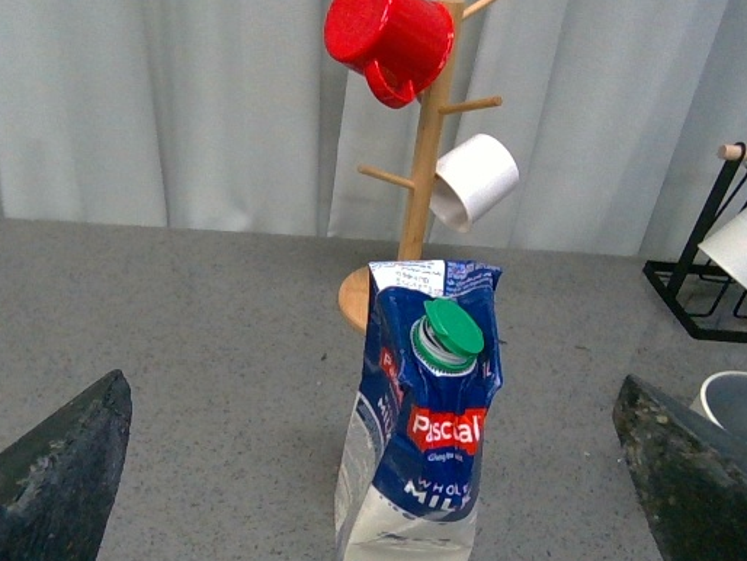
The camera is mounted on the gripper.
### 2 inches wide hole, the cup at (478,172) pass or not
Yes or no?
No.

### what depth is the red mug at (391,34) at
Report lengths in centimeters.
About 39.4 centimeters.

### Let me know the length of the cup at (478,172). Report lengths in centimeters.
About 9.2 centimeters.

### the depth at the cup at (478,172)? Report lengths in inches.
About 20.2 inches.

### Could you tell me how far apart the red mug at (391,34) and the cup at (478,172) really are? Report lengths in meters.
About 0.167 meters.

